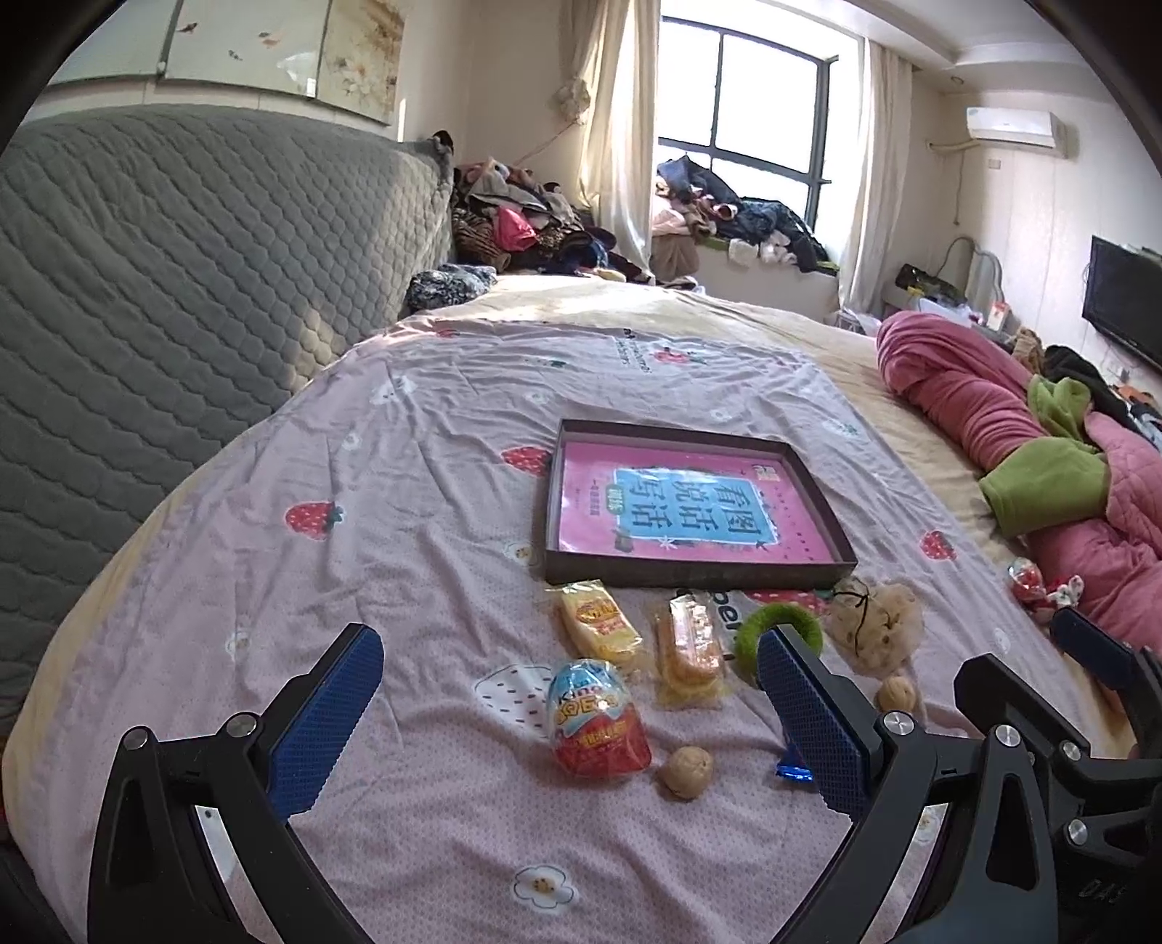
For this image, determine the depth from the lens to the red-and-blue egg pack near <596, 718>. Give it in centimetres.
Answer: 22.5 centimetres.
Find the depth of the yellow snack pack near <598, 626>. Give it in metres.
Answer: 0.310 metres.
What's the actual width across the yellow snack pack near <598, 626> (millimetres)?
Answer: 44 millimetres.
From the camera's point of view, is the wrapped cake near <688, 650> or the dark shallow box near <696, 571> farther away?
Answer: The dark shallow box.
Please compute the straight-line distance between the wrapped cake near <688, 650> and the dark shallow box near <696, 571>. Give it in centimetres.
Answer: 9.2 centimetres.
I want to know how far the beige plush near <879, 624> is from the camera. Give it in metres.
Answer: 0.294 metres.
